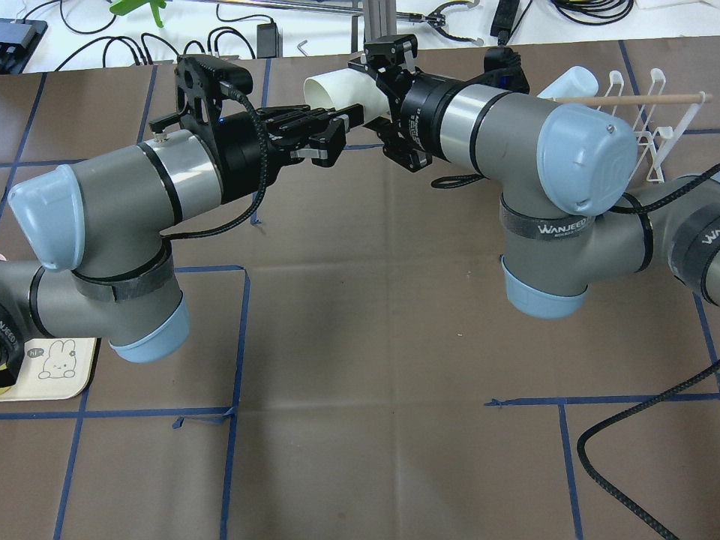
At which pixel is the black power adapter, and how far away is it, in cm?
(269, 37), 121.7 cm
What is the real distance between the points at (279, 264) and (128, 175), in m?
0.484
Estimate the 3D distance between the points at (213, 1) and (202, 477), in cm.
110.1
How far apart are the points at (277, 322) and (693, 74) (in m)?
0.915
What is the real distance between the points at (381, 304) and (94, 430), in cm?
48.0
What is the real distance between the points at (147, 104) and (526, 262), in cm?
90.7
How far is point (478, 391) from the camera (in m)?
0.792
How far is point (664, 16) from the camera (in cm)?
118.7
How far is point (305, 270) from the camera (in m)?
0.889
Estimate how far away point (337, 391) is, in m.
0.798
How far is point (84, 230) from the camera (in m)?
0.399
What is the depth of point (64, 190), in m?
0.394
